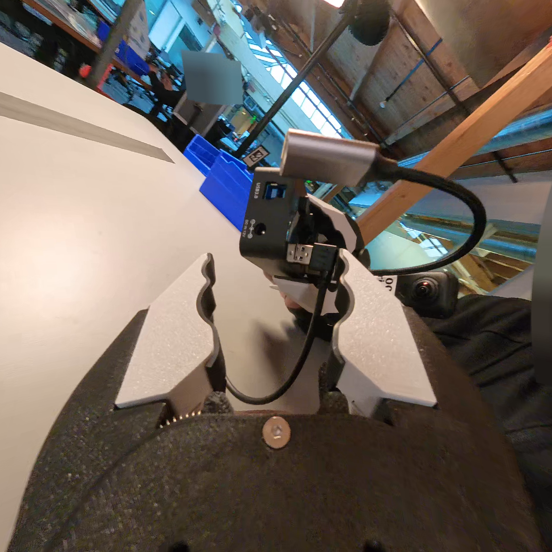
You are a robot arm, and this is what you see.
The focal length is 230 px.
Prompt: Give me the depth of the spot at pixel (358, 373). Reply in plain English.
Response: Looks like 0.07 m.

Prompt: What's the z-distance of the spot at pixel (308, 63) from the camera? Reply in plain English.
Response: Around 1.31 m.

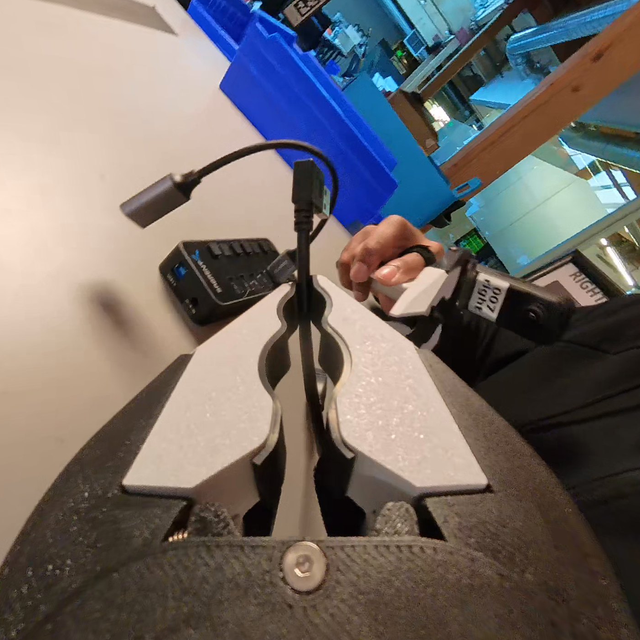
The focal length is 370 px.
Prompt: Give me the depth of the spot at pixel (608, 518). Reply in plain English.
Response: Looks like 0.27 m.

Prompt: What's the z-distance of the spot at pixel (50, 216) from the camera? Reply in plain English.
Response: Around 0.19 m.

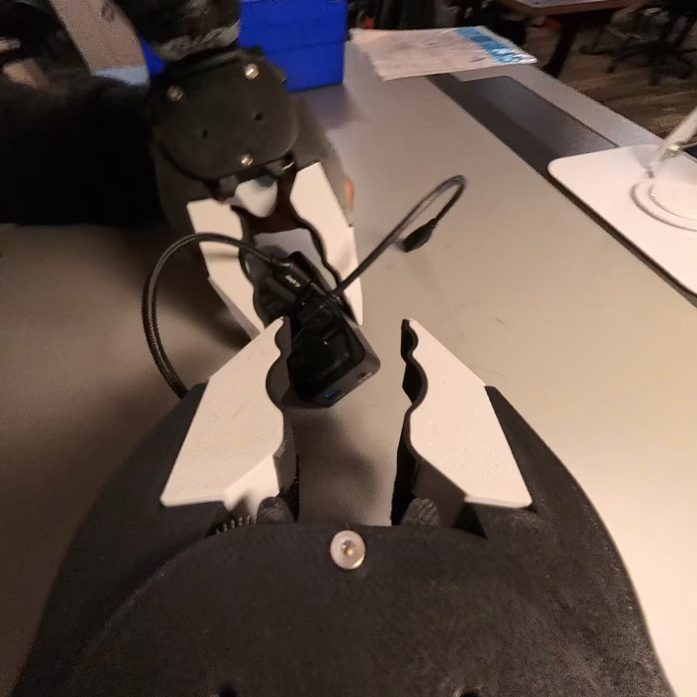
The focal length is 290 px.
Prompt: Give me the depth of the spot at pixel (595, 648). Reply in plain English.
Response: Looks like 0.04 m.

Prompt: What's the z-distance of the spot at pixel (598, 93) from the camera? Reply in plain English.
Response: Around 2.51 m.

